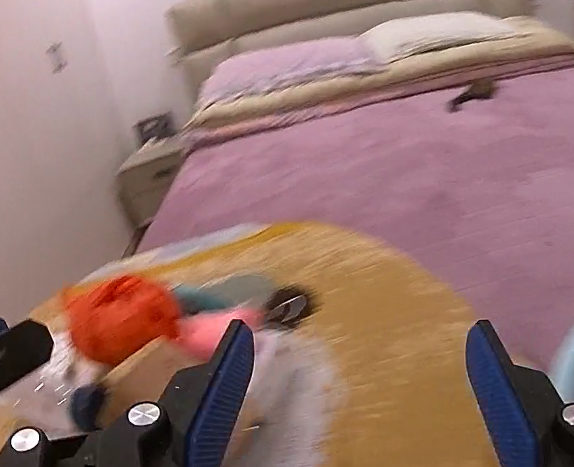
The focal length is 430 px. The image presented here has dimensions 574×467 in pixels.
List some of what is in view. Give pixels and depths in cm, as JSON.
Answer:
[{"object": "yellow rug", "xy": [421, 331], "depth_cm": 29.8}]

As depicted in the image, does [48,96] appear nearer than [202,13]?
Yes

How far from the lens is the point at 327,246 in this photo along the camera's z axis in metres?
0.419

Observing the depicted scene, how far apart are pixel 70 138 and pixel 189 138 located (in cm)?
70.4

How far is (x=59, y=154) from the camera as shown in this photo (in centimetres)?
176.4

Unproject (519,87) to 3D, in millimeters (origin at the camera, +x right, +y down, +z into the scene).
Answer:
(834, -543, 1354)

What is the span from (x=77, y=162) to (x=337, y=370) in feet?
6.510

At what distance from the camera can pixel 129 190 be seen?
2.252 metres

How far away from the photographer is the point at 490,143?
99.4cm

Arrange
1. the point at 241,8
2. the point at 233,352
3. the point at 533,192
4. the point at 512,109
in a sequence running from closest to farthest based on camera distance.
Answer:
the point at 233,352 < the point at 533,192 < the point at 512,109 < the point at 241,8

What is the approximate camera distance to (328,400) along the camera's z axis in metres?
0.277

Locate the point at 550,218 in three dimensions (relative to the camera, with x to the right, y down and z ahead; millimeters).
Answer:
(466, -27, 666)

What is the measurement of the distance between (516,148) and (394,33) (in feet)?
3.118

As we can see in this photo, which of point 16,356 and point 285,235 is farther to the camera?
point 285,235

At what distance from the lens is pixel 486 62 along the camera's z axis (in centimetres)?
149.2

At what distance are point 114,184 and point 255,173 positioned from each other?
1320mm

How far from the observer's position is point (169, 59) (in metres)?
2.261

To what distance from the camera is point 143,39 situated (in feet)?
7.230
